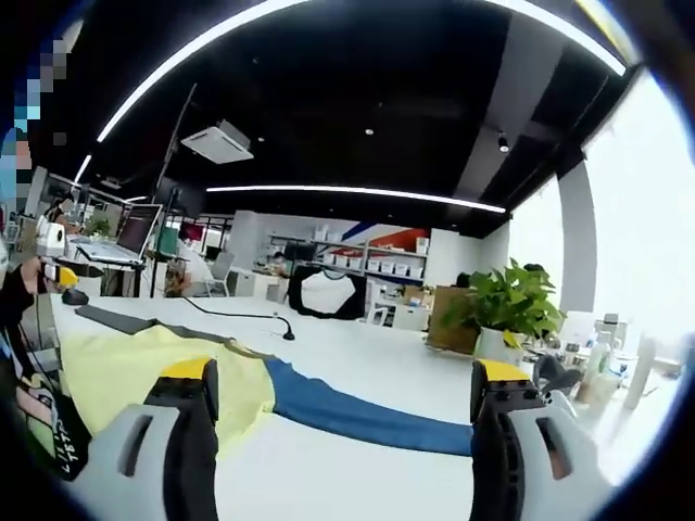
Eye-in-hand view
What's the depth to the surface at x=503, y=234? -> about 377.3 cm
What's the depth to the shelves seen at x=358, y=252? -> about 551.7 cm
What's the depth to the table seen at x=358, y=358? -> about 59.6 cm
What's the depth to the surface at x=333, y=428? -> about 25.5 cm
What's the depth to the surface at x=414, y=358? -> about 65.8 cm
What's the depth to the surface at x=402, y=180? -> about 382.4 cm
